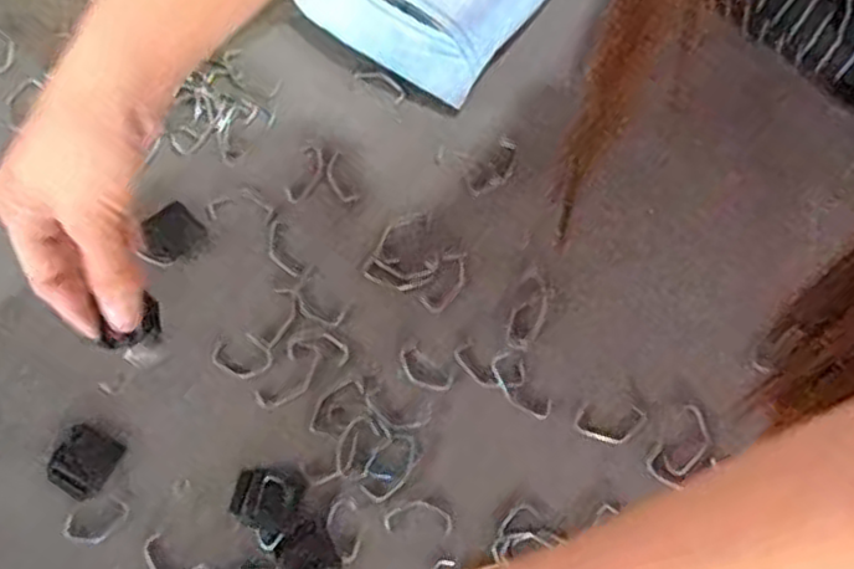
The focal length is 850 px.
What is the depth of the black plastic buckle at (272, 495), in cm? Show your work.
Endpoints: (230, 499), (303, 499)
Actual size ≈ 3.6 cm
Size in pixels = 303 - 230 = 73 px
Distance = focal length × actual size / size in pixels = 850 × 3.6 / 73 = 41.9 cm
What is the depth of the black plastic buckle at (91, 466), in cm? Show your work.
Endpoints: (105, 428), (62, 490)
Actual size ≈ 3.9 cm
Size in pixels = √((105 - 62)² + (490 - 428)²) = 75 px
Distance = focal length × actual size / size in pixels = 850 × 3.9 / 75 = 44.2 cm
